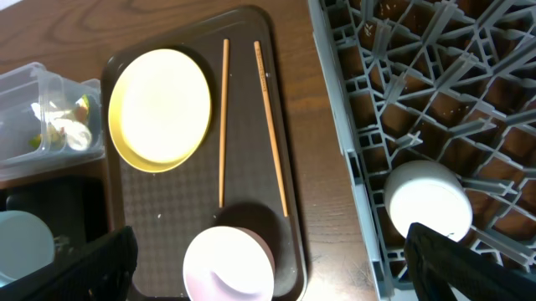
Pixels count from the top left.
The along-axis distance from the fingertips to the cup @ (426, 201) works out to 10.8 cm.
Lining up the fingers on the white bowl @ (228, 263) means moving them 5.2 cm left and 22.3 cm down.
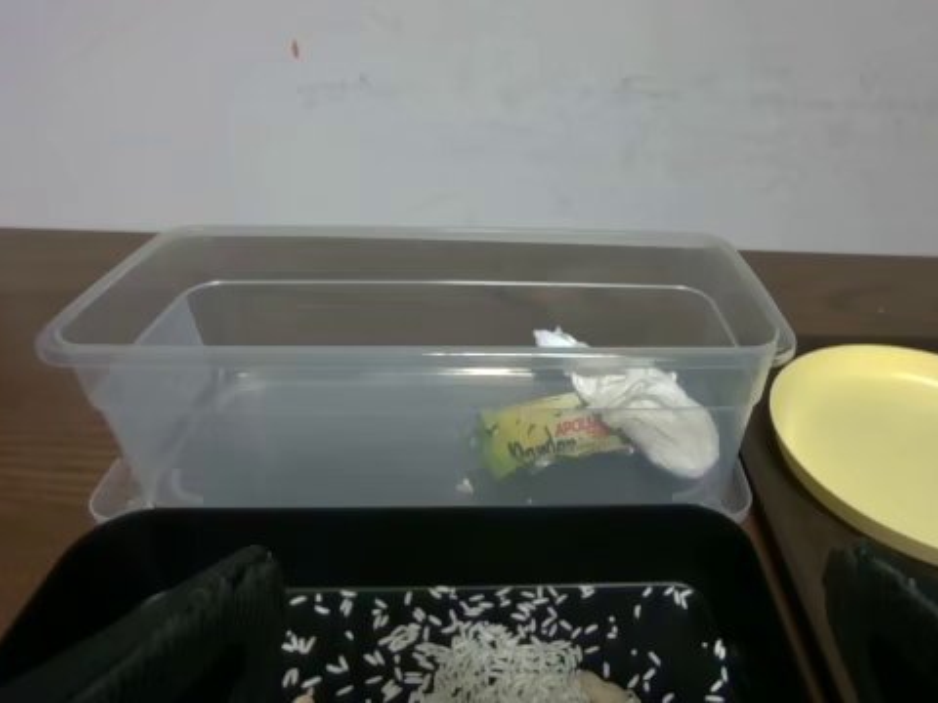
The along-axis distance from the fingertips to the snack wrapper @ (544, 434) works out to 17.1 cm.
